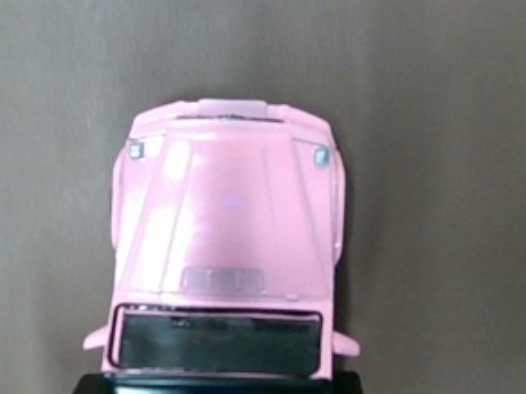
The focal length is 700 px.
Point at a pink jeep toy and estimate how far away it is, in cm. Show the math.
Location: (226, 186)
Endpoints: (220, 373), (229, 102)
Size in the image = sqrt((229 - 220)**2 + (373 - 102)**2) = 271 px
True size ~ 5.6 cm
Depth = focal length * true size / size in the image = 700 * 5.6 / 271 = 14.5 cm
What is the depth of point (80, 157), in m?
0.172
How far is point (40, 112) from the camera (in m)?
0.171
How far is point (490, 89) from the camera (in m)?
0.170
